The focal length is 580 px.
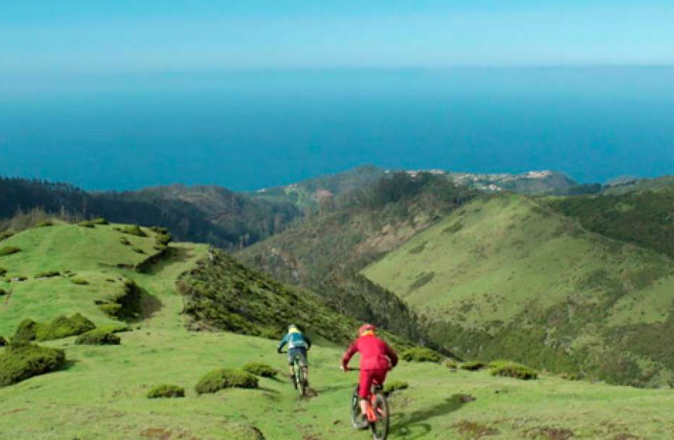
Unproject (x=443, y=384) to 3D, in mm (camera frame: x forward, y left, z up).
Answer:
(23278, -4289, -6651)

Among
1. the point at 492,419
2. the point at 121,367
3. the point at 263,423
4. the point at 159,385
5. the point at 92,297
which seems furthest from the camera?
the point at 92,297

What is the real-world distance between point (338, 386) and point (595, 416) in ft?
44.4

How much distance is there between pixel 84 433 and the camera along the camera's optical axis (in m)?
16.0

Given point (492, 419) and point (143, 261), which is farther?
point (143, 261)

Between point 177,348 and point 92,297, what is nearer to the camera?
point 177,348

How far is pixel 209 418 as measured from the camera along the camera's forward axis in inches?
700

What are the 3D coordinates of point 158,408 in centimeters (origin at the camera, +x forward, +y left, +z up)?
(2025, 637, -672)

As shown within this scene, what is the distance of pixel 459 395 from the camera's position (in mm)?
19639

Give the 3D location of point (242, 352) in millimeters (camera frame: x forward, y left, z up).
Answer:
(35757, 5923, -8311)

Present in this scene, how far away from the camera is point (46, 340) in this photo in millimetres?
37938

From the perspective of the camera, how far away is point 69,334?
38054 mm

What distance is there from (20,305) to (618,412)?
46711 mm

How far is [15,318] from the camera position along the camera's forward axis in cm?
4444

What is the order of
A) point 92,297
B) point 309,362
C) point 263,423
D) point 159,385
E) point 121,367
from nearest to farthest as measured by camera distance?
point 263,423 < point 159,385 < point 121,367 < point 309,362 < point 92,297

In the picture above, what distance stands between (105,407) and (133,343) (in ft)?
54.0

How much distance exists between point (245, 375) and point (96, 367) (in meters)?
9.76

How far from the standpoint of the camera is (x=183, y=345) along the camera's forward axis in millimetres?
36506

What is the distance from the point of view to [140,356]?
32.2 metres

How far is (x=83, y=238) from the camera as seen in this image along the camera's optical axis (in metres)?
74.2

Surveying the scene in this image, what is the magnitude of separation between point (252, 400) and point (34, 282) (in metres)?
40.7

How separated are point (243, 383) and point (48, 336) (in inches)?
823

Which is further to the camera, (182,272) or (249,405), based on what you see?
(182,272)
